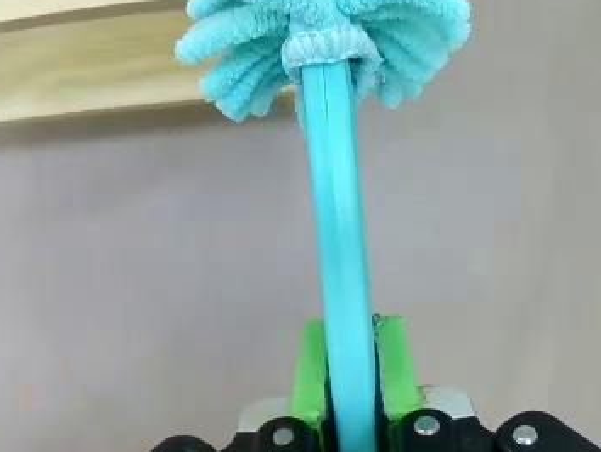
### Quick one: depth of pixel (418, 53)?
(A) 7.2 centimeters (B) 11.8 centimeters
B

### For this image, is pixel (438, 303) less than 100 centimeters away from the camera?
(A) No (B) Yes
B

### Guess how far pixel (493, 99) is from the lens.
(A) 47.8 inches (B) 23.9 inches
B

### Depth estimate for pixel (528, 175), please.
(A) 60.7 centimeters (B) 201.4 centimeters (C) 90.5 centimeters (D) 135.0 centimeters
A

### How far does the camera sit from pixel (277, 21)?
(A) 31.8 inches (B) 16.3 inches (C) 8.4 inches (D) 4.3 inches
D

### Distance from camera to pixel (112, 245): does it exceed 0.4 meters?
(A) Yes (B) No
A

